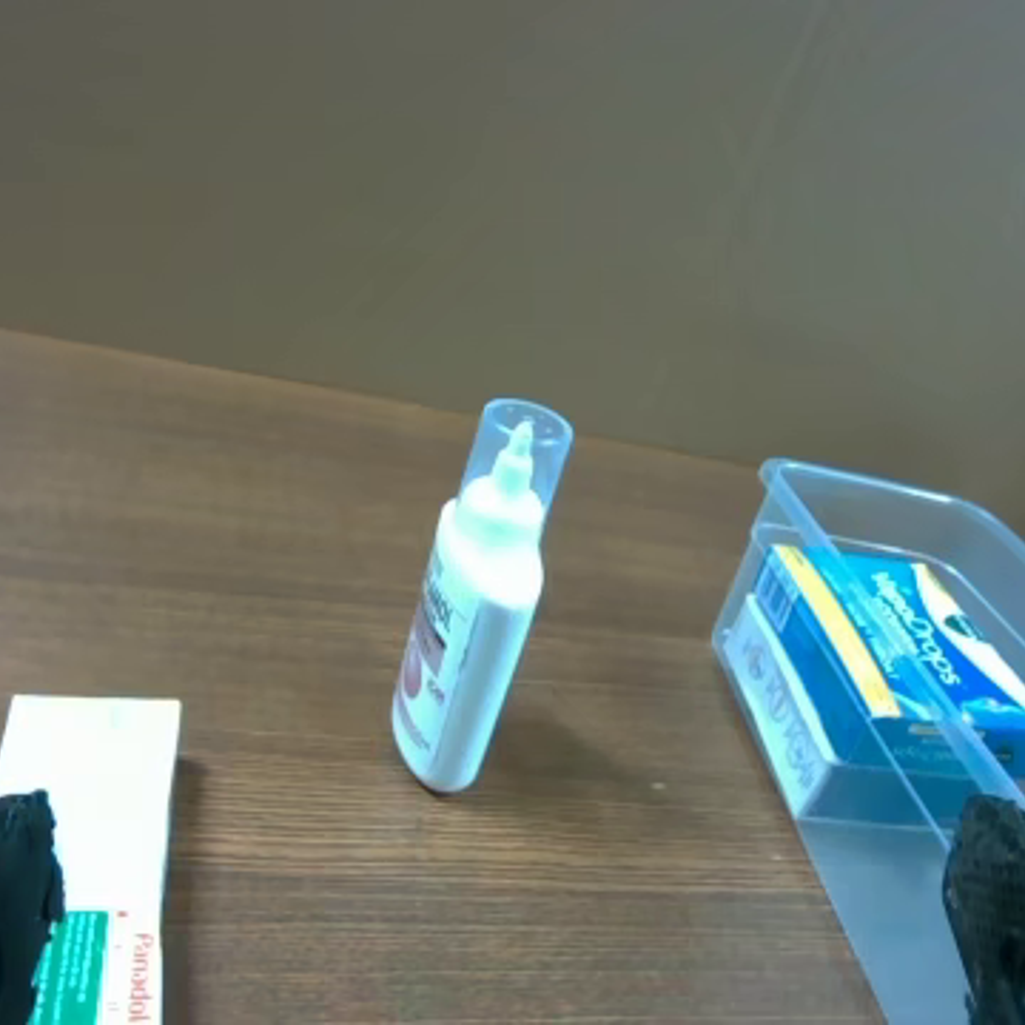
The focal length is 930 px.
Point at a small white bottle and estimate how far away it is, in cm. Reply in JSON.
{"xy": [485, 579], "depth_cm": 28.8}
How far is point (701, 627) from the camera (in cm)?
47.7
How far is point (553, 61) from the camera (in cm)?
51.3
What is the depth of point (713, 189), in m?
0.566
